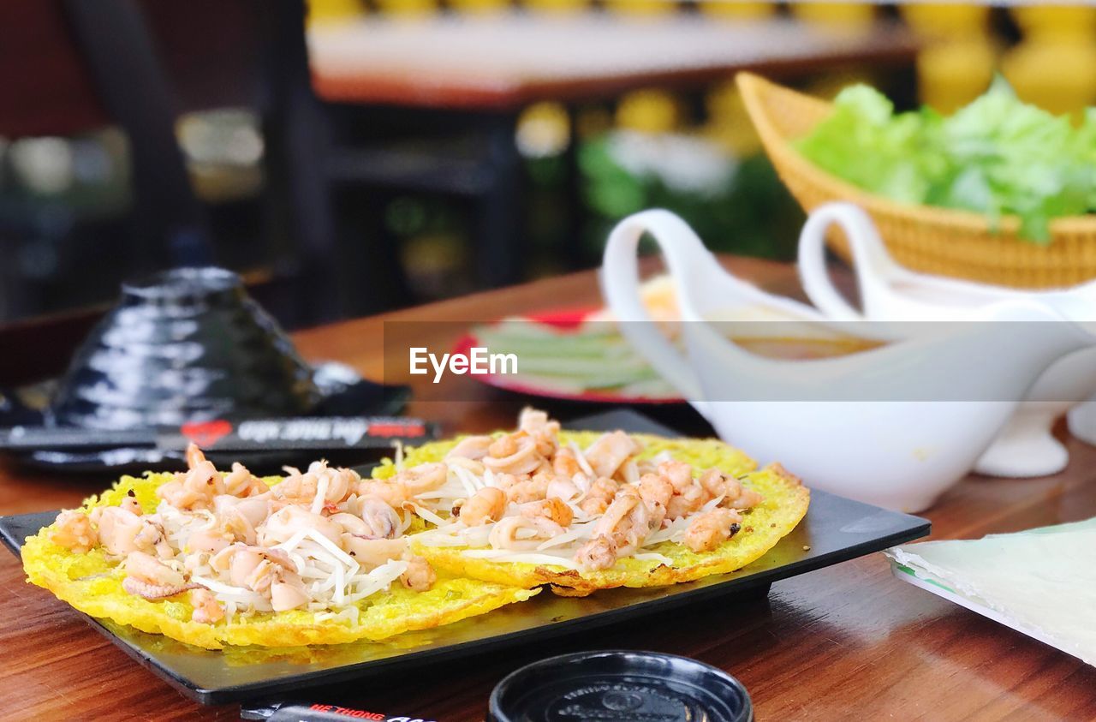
Q1. Report the depth value at the spot at pixel (271, 349).
A1. 0.853 m

Q2. Depth to the black glossy object at (184, 357), please.
A2. 0.826 m

Q3. So how far away from us is the crispy yellow pancake at (260, 628) in this picture?
A3. 0.592 m

Q4. How far do you reckon the black glossy object at (184, 357) is from the crispy yellow pancake at (260, 628)?
A4. 0.258 m

Q5. Could you figure out which of the spot at pixel (917, 182) and the spot at pixel (893, 395) is farther away?
A5. the spot at pixel (917, 182)

